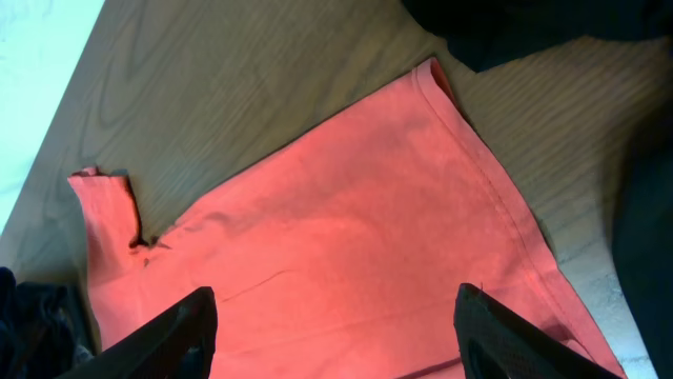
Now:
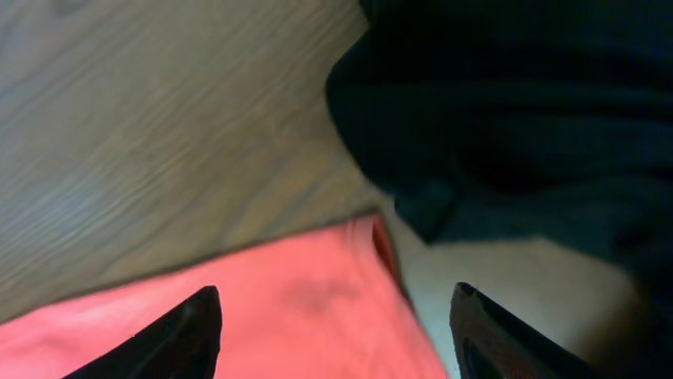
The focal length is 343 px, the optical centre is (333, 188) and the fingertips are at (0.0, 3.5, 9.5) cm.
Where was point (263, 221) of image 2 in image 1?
[346, 91]
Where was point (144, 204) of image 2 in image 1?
[257, 104]
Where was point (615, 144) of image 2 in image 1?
out of view
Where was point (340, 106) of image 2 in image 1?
out of view
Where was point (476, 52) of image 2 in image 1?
out of view
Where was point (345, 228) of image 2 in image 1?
[410, 76]
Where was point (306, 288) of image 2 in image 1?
[387, 131]
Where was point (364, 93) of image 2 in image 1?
out of view
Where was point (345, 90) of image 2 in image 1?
out of view
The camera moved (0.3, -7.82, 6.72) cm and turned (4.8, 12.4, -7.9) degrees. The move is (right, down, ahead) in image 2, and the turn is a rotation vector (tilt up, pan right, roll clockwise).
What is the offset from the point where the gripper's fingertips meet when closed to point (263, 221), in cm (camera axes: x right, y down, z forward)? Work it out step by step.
Match in image 1: (346, 91)
Lens distortion: small
Corrected for the turn = (346, 91) rotated by (-4.8, -12.4, 7.9) degrees = (283, 118)
Parallax in y = 118 - 221 = -103 px
Pixels from centre = 118 - 188 = -70 px
Depth = (focal length * move down - pixels from centre * move ahead) / parallax = (343 * (-7.82) - (-70) * 6.72) / (-103) = (-2682.26 - (-470.4)) / (-103) = -2211.86 / (-103) = 21.5 cm
Right of the camera = (x - centre x) * depth / focal length = (263 - 333) * 21.5 / 343 = -4.4 cm
Down from the camera = (y - centre y) * depth / focal length = (221 - 188) * 21.5 / 343 = 2.1 cm
From the fingertips = (right, down, depth) - fingertips = (-4.4, 2.1, 21.5) - (0.0, 3.5, 9.5) = (-4.4, -1.4, 12.0) cm
Between the fingers? no
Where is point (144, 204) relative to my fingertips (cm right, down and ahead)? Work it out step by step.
Match in image 1: (257, 104)
Lens distortion: small
Corrected for the turn = (257, 104) rotated by (-4.8, -12.4, 7.9) degrees = (188, 114)
Parallax in y = 114 - 204 = -90 px
Pixels from centre = 114 - 188 = -74 px
Depth = (focal length * move down - pixels from centre * move ahead) / parallax = (343 * (-7.82) - (-74) * 6.72) / (-90) = (-2682.26 - (-497.28)) / (-90) = -2184.98 / (-90) = 24.3 cm
Right of the camera: about -13.6 cm
Down from the camera: about 1.2 cm
From the fingertips = (right, down, depth) - fingertips = (-13.6, 1.2, 24.3) - (0.0, 3.5, 9.5) = (-13.6, -2.3, 14.8) cm
Between the fingers? no
